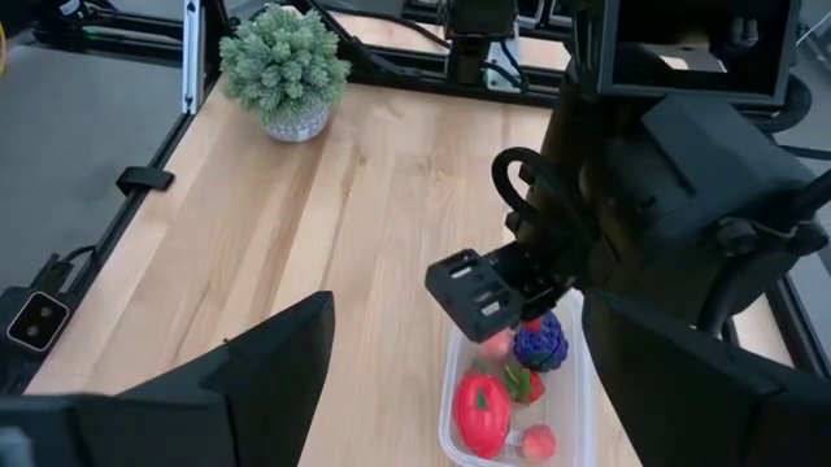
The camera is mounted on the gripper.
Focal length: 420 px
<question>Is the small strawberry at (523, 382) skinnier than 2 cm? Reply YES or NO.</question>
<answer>NO</answer>
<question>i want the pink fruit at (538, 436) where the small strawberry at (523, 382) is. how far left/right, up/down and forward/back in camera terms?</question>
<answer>left by 0.9 cm; up by 4.2 cm; forward by 1.2 cm</answer>
